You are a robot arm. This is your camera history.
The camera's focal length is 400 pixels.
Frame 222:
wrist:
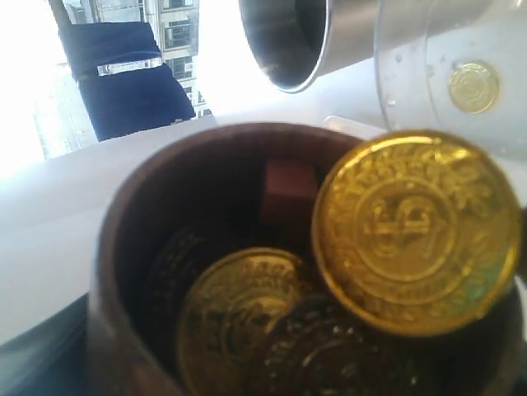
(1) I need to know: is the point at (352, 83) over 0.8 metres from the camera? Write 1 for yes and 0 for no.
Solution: 0
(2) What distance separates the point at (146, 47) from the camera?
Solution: 1.424 metres
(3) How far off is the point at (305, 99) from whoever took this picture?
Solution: 0.444 metres
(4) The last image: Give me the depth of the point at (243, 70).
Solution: 0.559 metres
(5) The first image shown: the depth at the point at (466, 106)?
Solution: 0.264 metres
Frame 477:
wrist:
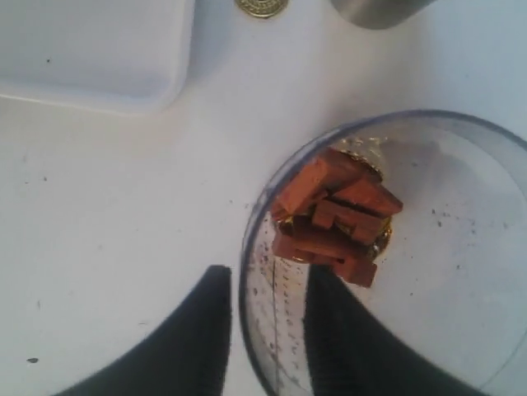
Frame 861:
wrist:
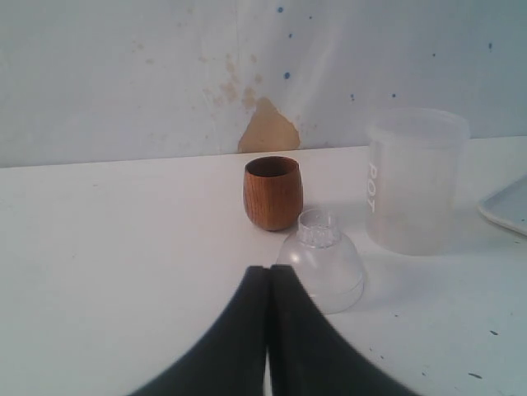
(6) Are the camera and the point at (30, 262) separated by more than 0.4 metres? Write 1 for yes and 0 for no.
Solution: 1
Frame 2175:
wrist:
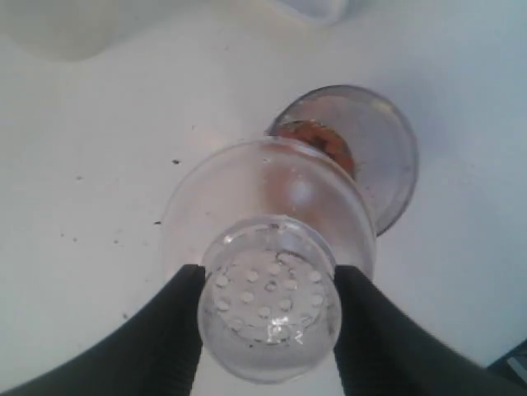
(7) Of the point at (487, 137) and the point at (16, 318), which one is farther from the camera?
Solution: the point at (487, 137)
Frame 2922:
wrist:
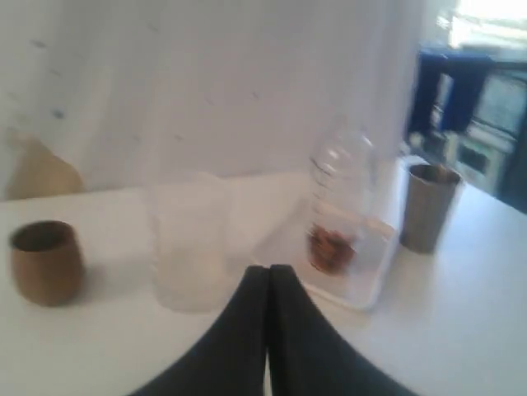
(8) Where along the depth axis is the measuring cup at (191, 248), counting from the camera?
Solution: 0.444 metres
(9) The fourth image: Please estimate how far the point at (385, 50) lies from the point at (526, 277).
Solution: 0.254 metres
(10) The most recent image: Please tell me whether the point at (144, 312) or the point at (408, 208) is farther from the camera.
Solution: the point at (408, 208)
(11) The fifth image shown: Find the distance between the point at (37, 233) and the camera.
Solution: 0.479 metres
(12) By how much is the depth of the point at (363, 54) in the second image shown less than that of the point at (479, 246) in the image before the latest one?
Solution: 0.137 metres
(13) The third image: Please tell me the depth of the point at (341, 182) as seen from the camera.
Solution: 0.628 metres
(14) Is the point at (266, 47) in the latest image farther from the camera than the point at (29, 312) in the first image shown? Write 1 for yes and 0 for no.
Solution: 1
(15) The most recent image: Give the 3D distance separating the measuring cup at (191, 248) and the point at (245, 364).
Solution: 0.386 metres
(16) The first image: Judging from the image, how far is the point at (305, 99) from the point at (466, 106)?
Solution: 0.203 metres
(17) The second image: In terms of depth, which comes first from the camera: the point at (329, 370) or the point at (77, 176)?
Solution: the point at (329, 370)
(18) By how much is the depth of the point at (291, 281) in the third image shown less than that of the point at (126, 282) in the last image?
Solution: 0.414 metres
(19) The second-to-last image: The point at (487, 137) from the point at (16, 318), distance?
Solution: 0.450 metres
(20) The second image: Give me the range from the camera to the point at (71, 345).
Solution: 0.243 metres
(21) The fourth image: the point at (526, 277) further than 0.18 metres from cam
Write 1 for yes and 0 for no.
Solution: 1
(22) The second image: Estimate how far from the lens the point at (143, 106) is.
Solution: 0.240 metres
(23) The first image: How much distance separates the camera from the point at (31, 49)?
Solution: 2.367 metres
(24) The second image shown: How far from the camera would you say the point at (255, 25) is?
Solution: 0.244 metres
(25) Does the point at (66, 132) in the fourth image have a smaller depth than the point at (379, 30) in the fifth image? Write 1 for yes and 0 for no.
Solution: 1
